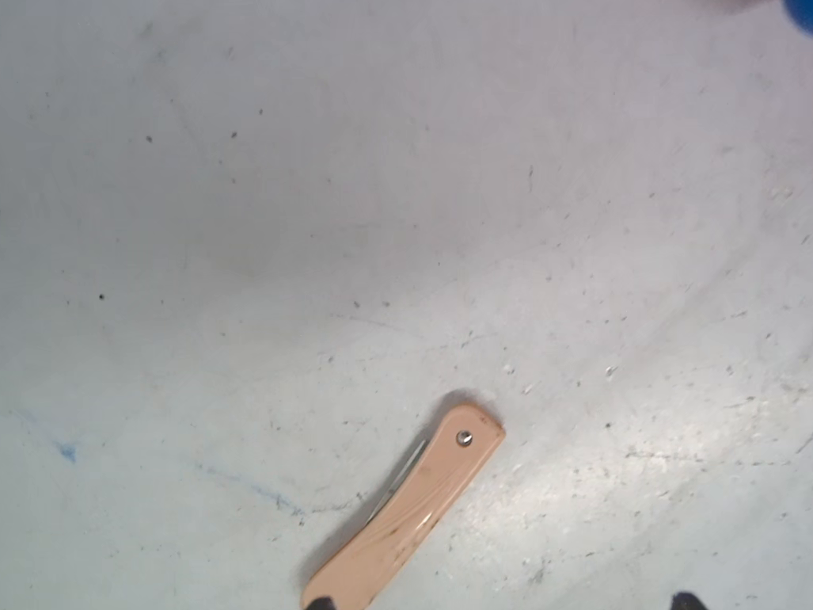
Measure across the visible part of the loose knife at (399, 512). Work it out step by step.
True span ≈ 2.1 cm
Edge pixels: (383, 499), (428, 535)
Span in pixels = √((428 - 383)² + (535 - 499)²) = 58 px
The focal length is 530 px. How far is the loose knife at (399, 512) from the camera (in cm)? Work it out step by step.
Depth = focal length × true span / span in pixels = 530 × 2.1 / 58 = 19.2 cm
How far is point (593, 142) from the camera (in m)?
0.18
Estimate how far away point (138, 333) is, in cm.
18.7
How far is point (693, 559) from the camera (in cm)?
21.1
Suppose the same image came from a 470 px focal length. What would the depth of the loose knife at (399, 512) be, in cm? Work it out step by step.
Depth = focal length × true span / span in pixels = 470 × 2.1 / 58 = 17.0 cm
